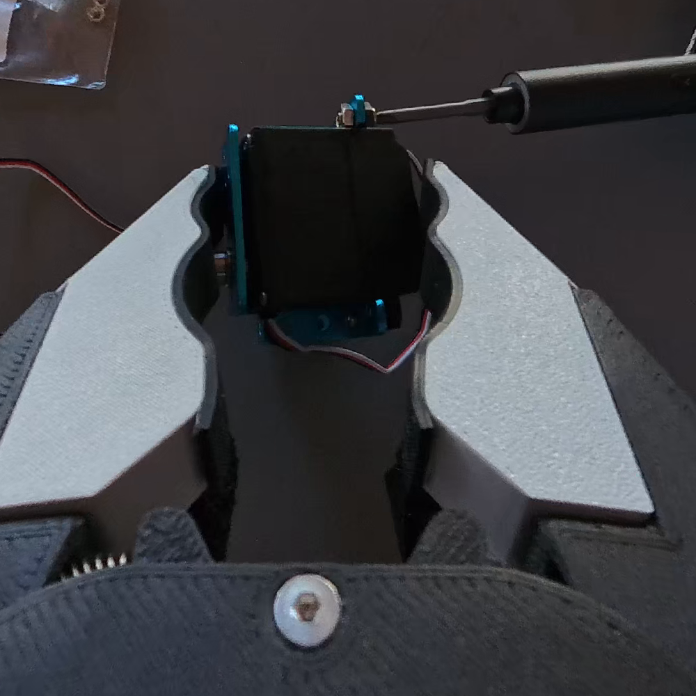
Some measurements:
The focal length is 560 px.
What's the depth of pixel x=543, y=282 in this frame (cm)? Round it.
Looks like 9cm.
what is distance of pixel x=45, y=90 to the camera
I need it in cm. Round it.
I'd say 17cm.
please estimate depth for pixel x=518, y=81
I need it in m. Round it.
The camera is 0.14m from pixel x=518, y=81.
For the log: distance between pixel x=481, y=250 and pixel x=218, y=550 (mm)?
~124mm
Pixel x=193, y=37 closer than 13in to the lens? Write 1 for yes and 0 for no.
1
